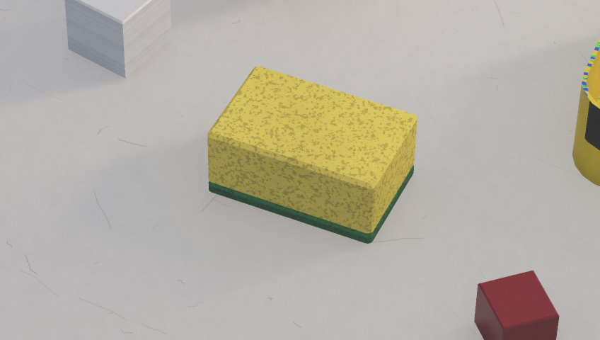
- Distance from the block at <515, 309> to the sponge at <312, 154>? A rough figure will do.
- 13 cm.
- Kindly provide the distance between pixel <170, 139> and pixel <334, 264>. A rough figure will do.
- 12 cm.
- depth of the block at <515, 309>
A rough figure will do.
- 107 cm.
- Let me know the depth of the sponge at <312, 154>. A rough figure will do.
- 112 cm.
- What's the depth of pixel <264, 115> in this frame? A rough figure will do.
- 114 cm.
